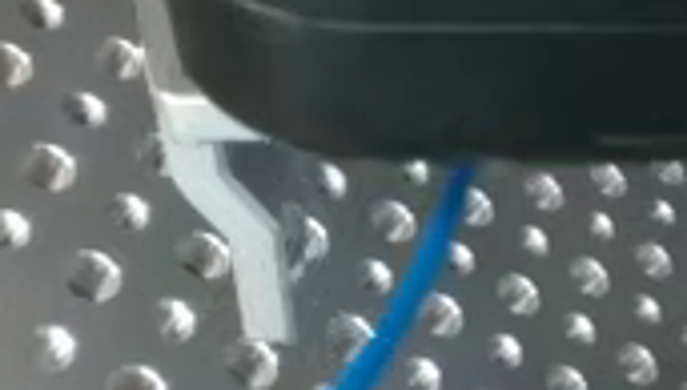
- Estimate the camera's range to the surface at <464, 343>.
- The distance between the lens and the surface at <464, 343> is 21.8 centimetres.
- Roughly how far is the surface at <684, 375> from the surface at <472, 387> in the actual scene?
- Going straight from the surface at <684, 375> to the surface at <472, 387> covers 5.3 centimetres.
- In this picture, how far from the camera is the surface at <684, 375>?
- The image puts the surface at <684, 375> at a depth of 23.9 centimetres.
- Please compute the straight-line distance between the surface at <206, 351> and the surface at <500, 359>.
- The segment joining the surface at <206, 351> and the surface at <500, 359> has a length of 6.1 centimetres.
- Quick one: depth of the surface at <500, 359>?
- The range from the camera to the surface at <500, 359> is 22.6 centimetres.
